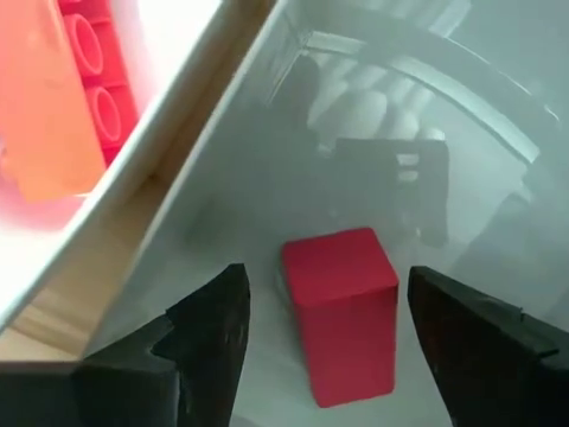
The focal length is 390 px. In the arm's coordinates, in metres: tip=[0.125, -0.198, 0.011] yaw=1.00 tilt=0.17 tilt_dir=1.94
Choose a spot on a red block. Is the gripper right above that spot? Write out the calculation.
Red block: pixel (340, 310)
Spot straight below the gripper: (333, 276)
Error right in the picture ≈ 0.002 m
Error up in the picture ≈ -0.009 m
Picture right, in the arm's axes = (cos(yaw), sin(yaw)) = (cos(1.00), sin(1.00)) = (0.540, 0.841)
Picture up, in the arm's axes = (-sin(yaw), cos(yaw)) = (-0.841, 0.540)
Move = error right · picture right + error up · picture up = 0.002 · (0.540, 0.841) + (-0.009) · (-0.841, 0.540) = (0.009, -0.003) m
Goal = tip + move = (0.125, -0.198) + (0.009, -0.003) = (0.134, -0.201) m
Length of the move = √(0.009² + (-0.003)²) = 0.009 m
Lined up (within 0.02 m)? 0.009 < 0.02, so yes
